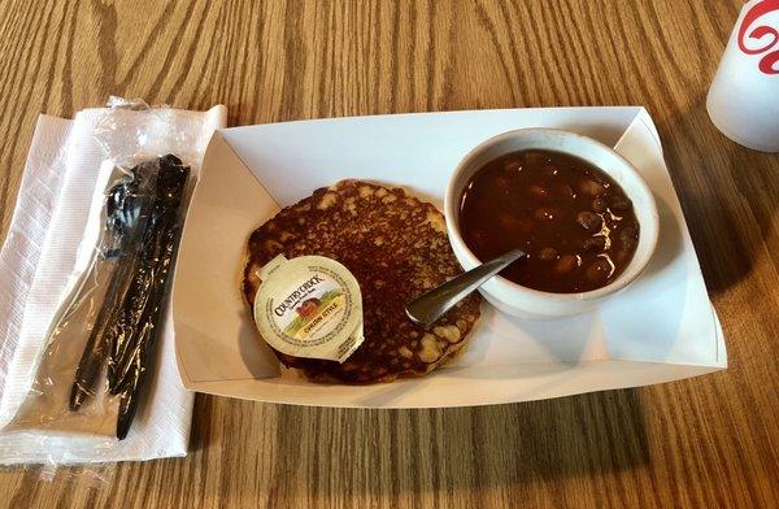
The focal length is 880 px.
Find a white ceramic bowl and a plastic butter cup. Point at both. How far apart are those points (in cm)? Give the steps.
White ceramic bowl: pixel (584, 152), depth ≈ 39.7 cm
Plastic butter cup: pixel (309, 308), depth ≈ 39.0 cm
Difference in the image plane ≈ 14.2 cm
Depth difference = 39.7 - 39.0 = 0.7 cm
Straight-line distance = √(difference in the image plane² + depth difference²) = √(14.2² + 0.7²) = 14.2 cm
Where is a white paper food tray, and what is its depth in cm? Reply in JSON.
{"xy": [500, 340], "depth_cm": 40.3}
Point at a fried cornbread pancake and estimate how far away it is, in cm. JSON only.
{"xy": [381, 272], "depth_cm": 40.7}
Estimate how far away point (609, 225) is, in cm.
38.3
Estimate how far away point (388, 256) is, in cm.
41.3
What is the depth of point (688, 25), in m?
0.492
